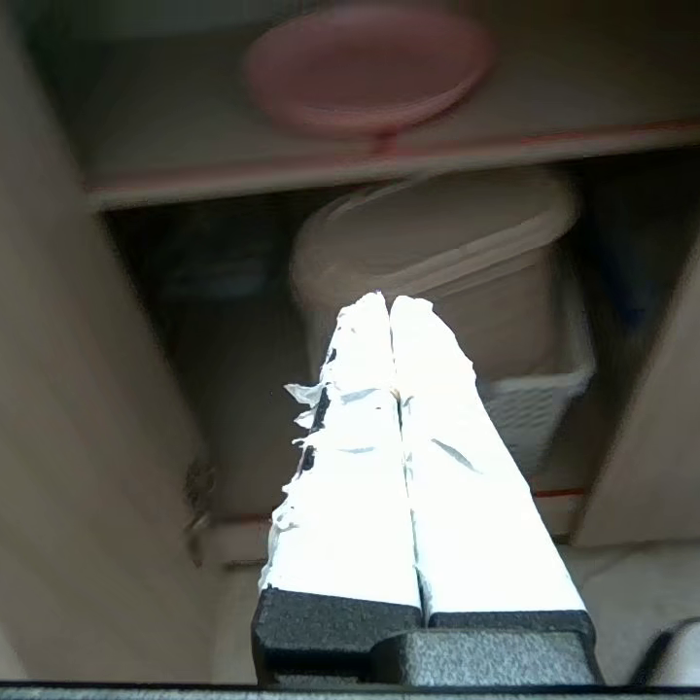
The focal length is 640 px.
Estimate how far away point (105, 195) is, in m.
0.47
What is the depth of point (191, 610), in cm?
61.1
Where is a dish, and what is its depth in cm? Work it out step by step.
Pixel: (368, 65)
Edge pixels: (244, 70), (488, 70)
Size in pixels = 488 - 244 = 244 px
Actual size ~ 19.9 cm
Distance = focal length * actual size / size in pixels = 640 * 19.9 / 244 = 52.2 cm
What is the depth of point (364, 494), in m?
0.08
